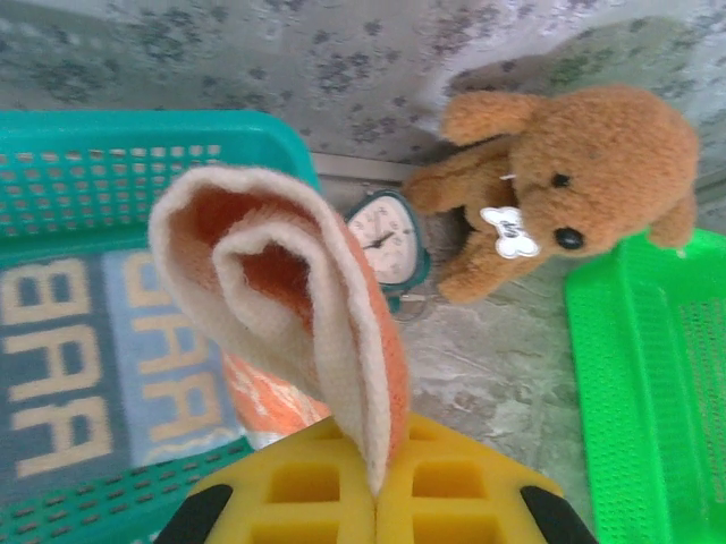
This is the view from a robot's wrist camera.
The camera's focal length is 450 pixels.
(1) Judge whether the spot at x=408, y=26 lies more than 0.2 m away from the camera. Reply YES or NO.
Solution: YES
(2) Check the photo: how much farther is the spot at x=389, y=41 than the spot at x=378, y=431?
Solution: About 0.226 m.
(3) Of the two, the lettered towel seen at x=68, y=374 and the orange towel seen at x=284, y=306, which is closest to the camera?
Solution: Pretty sure it's the orange towel.
